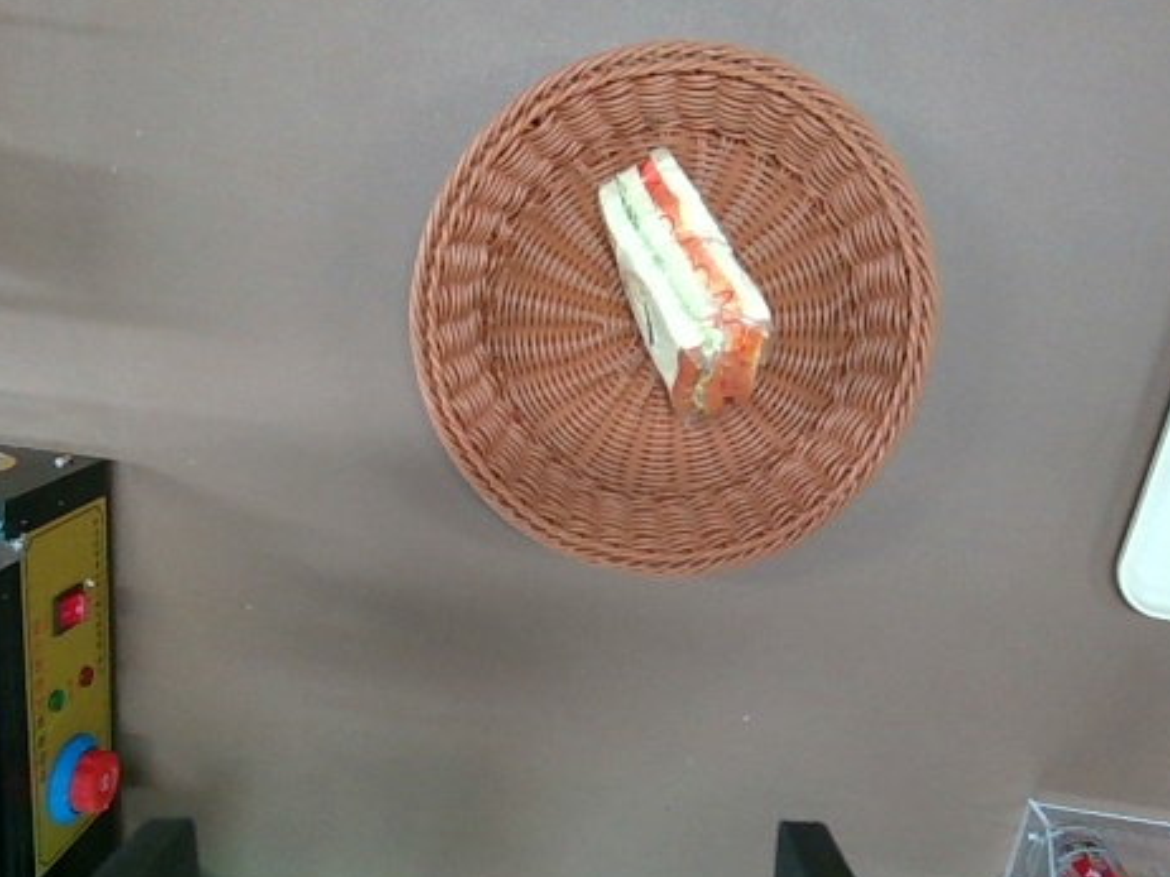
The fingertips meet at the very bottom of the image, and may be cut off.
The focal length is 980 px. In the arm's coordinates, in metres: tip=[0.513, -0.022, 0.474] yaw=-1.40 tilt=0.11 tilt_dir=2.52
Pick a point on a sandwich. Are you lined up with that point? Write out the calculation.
Sandwich: pixel (683, 281)
Spot straight below the gripper: (602, 425)
Offset right in the picture ≈ 0.044 m
Offset up in the picture ≈ 0.087 m
Picture right, in the arm's axes = (cos(yaw), sin(yaw)) = (cos(-1.40), sin(-1.40)) = (0.170, -0.985)
Picture up, in the arm's axes = (-sin(yaw), cos(yaw)) = (0.985, 0.170)
Move = offset right * picture right + offset up * picture up = 0.044 * (0.170, -0.985) + 0.087 * (0.985, 0.170) = (0.093, -0.029) m
Target = tip + move = (0.513, -0.022) + (0.093, -0.029) = (0.606, -0.051) m
Length of the move = sqrt(0.093^2 + (-0.029)^2) = 0.097 m
Lined up (within 0.02 m)? 0.097 >= 0.02, so no
